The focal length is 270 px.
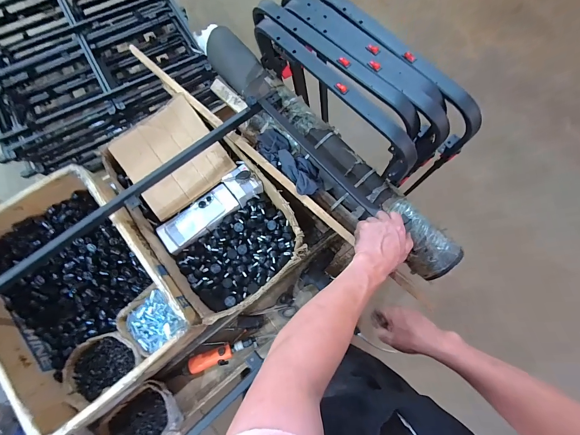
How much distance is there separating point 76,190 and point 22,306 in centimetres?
31.3

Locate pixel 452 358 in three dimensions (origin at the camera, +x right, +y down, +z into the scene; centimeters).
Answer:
(27.1, 23.4, 44.7)

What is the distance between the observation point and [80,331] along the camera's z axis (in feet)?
2.210

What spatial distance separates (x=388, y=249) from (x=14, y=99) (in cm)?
193.6

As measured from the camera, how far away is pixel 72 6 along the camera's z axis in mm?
1554

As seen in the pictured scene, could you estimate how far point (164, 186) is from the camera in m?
0.730

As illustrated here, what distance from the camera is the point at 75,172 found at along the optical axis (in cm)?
66.9

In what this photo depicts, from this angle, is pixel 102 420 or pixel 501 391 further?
pixel 102 420

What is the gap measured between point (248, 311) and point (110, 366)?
346mm

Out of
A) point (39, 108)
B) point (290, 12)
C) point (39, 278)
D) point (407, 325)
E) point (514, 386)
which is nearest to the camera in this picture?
point (514, 386)

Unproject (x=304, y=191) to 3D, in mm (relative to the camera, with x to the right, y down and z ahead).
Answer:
(36, -62, 653)

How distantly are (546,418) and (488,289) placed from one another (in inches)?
47.98

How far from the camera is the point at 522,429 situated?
15.27 inches

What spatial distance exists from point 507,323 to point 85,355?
1.683 metres

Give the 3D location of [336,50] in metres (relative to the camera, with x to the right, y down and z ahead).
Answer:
(0.098, -0.347, 0.559)

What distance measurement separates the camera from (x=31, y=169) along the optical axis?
1273mm

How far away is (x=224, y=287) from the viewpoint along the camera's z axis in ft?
2.393

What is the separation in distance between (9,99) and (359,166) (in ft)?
5.907

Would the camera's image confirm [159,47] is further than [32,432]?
Yes

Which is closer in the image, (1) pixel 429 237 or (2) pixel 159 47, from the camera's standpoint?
(1) pixel 429 237

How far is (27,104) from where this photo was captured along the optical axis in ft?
4.775

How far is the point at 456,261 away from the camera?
2.002 feet

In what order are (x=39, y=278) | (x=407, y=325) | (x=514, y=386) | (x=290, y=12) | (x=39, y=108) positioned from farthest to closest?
(x=39, y=108) → (x=39, y=278) → (x=290, y=12) → (x=407, y=325) → (x=514, y=386)
